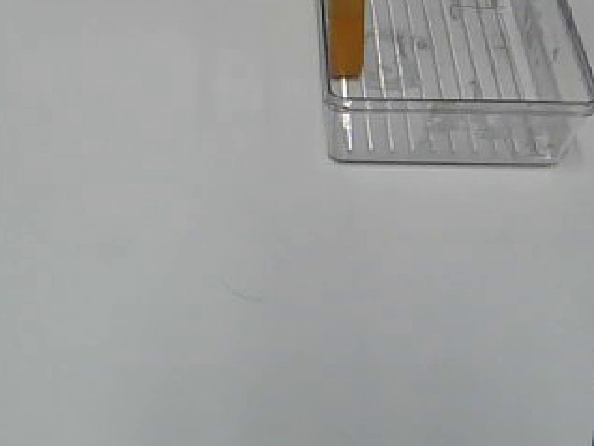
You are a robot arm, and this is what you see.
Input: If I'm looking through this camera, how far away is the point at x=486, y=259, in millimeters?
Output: Roughly 448 millimetres
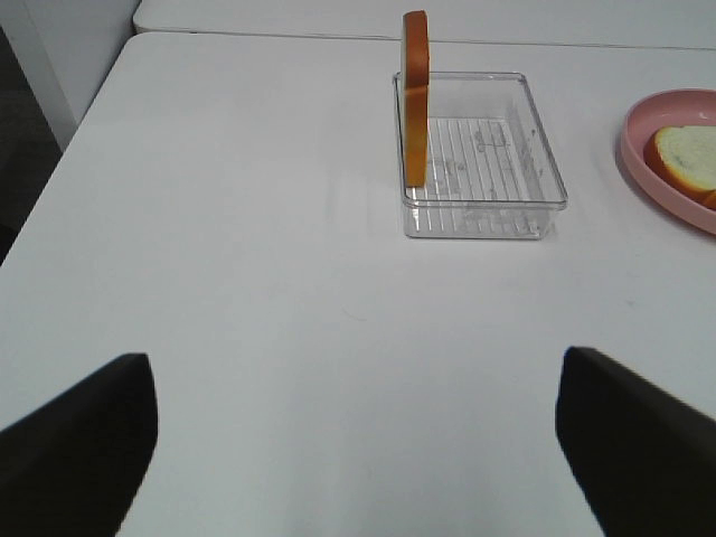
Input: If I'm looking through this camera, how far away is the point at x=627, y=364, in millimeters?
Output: Roughly 403 millimetres
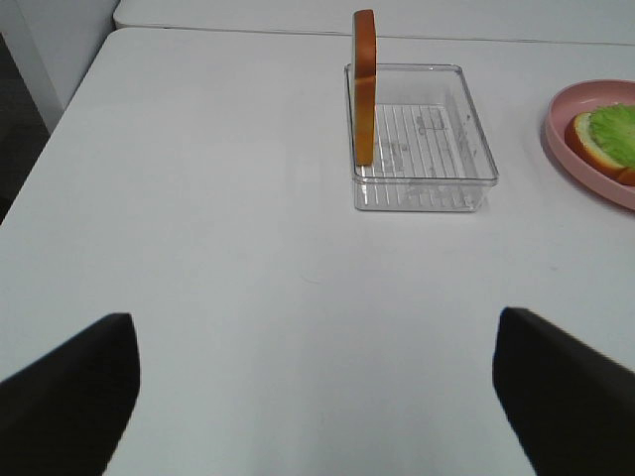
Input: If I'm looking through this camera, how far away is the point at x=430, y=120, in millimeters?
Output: Roughly 578 millimetres
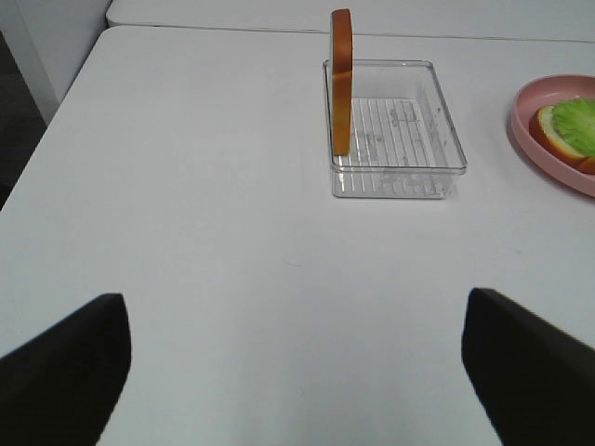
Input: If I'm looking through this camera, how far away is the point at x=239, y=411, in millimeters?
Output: Roughly 336 millimetres
